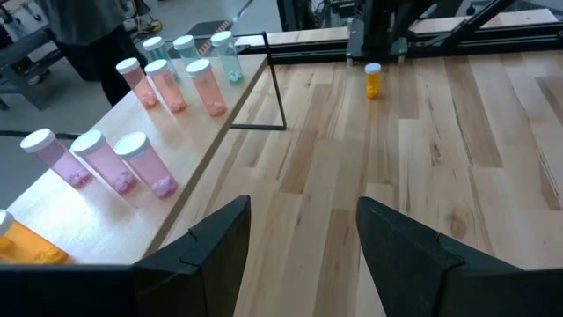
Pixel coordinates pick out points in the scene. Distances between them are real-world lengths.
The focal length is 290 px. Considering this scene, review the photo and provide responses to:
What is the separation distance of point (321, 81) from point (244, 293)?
44.2 centimetres

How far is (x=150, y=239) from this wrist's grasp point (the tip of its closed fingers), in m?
0.17

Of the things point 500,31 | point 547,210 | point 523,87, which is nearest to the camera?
point 547,210

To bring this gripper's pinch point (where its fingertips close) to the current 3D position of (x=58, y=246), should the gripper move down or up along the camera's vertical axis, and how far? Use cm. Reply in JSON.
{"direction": "down", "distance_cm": 5.3}

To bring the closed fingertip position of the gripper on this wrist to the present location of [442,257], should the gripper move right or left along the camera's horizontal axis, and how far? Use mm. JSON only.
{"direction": "right", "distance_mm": 25}

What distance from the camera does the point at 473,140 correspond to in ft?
1.37

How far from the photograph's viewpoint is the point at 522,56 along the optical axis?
52.8 centimetres

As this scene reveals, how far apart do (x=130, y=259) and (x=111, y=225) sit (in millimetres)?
45

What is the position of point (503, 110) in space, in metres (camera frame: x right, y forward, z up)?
(0.349, 0.447, 0.079)

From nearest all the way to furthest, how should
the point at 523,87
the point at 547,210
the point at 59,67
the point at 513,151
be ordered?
the point at 547,210 → the point at 513,151 → the point at 523,87 → the point at 59,67

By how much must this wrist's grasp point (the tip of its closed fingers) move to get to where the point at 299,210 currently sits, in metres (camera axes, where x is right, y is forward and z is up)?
(0.012, 0.286, -0.049)

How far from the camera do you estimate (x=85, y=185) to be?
287mm

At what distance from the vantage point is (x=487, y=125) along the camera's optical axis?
0.43 m

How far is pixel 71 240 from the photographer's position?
241 mm

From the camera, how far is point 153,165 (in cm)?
23.6

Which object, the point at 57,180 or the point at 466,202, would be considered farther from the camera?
the point at 466,202

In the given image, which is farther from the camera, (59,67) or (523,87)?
(59,67)

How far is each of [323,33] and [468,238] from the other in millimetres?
607

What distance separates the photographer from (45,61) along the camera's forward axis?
300.9cm

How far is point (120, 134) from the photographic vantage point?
339mm

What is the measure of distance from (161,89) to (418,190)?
34.8cm

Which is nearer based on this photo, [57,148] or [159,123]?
[57,148]

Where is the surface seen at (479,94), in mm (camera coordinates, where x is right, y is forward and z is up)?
(336, 482, 113)

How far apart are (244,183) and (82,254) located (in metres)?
0.25

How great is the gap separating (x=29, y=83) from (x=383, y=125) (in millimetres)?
4065

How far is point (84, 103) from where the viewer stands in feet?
8.58

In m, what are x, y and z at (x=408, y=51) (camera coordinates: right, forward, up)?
(0.260, 0.588, 0.227)
